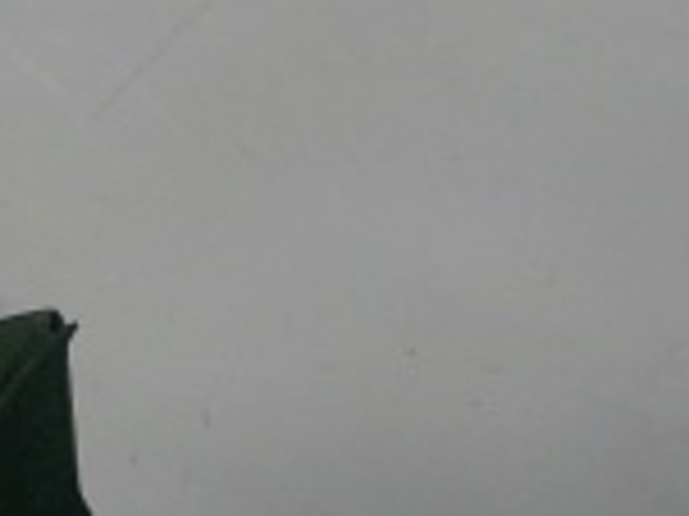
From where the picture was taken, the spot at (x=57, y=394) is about 9 cm away.
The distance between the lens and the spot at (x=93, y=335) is 18 cm.
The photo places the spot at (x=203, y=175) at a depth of 20 cm.
